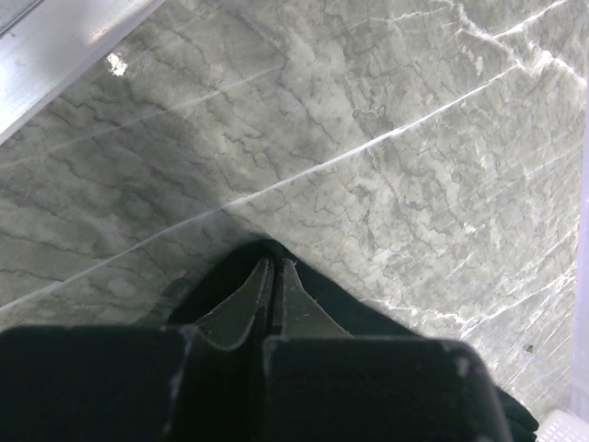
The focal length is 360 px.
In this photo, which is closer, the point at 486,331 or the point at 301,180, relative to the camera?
the point at 301,180

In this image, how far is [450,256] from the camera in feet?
0.789

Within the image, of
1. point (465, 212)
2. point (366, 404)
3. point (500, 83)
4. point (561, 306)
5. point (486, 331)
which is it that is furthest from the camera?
point (561, 306)

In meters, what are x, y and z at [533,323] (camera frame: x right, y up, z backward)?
(0.271, -0.113, -0.402)

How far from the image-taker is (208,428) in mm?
48

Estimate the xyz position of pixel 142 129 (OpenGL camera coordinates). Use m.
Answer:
(-0.046, 0.029, -0.110)

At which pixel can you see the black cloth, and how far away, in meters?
(368, 313), 0.218 meters

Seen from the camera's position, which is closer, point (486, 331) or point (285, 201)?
point (285, 201)

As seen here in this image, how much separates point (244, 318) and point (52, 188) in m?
0.070

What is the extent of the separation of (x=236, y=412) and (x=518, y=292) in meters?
0.356

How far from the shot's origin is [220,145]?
125mm

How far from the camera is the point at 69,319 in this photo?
125 millimetres

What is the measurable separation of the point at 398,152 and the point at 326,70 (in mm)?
59

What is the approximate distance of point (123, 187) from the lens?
4.53 inches

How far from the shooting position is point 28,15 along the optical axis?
8.8 cm

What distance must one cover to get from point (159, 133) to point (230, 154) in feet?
0.083

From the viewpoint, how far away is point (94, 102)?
0.101m

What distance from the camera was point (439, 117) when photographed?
0.176m
